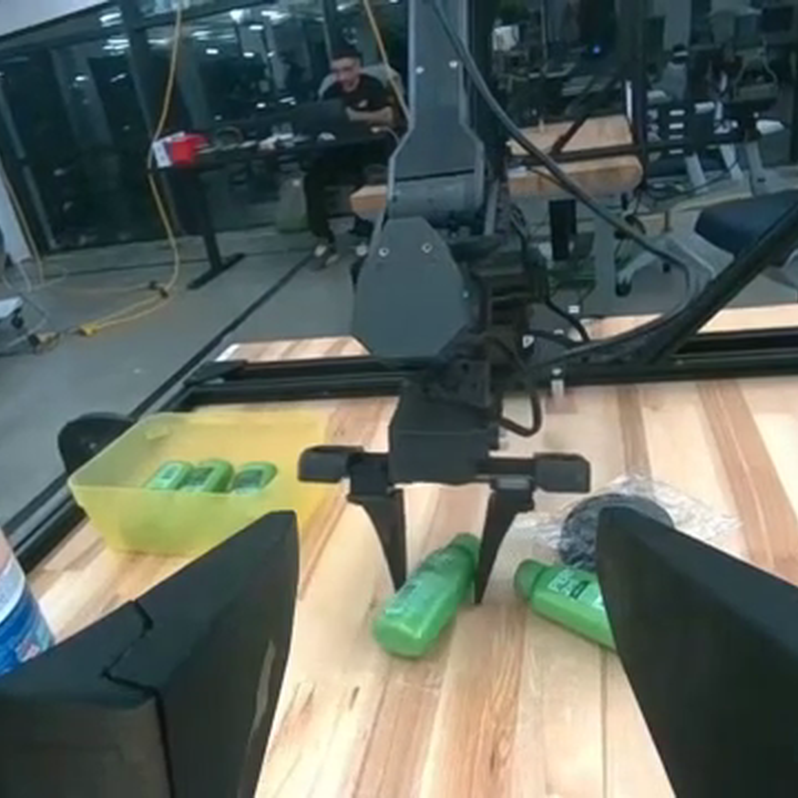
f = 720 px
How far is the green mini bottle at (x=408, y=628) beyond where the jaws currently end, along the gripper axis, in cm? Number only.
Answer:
25.8
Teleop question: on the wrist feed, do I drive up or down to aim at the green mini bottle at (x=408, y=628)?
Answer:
down
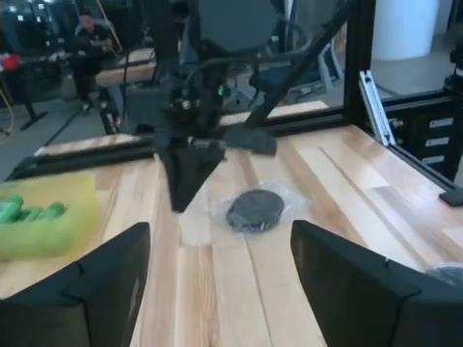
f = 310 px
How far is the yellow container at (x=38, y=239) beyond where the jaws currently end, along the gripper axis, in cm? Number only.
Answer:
26.8
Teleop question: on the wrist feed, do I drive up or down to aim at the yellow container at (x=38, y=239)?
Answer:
down
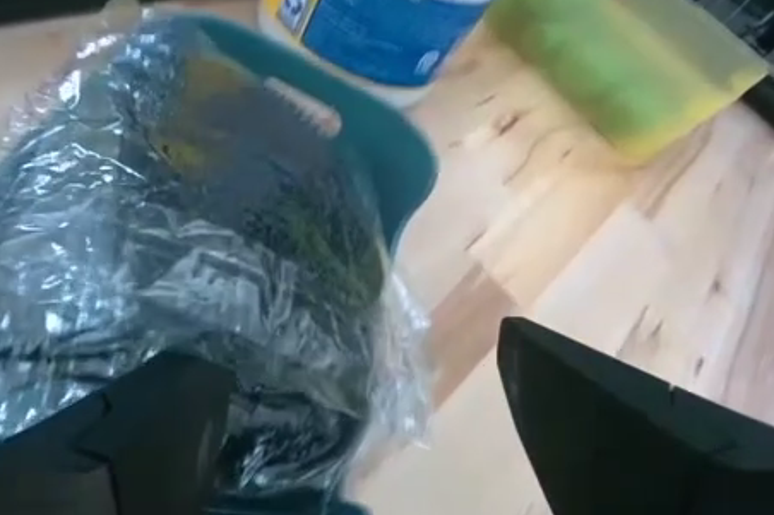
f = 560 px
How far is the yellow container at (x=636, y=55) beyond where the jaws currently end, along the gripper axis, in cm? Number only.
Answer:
27.3
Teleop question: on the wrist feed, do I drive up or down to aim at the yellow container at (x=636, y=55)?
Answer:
up
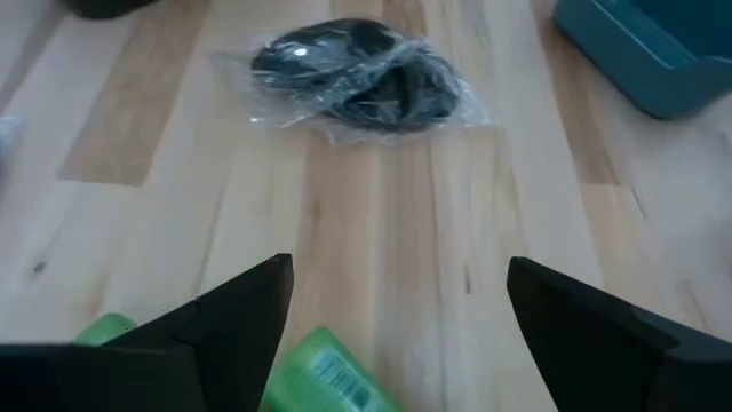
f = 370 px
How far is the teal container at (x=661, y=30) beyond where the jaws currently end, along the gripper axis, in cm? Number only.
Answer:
25.6
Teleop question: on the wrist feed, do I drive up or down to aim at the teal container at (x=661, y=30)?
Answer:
up
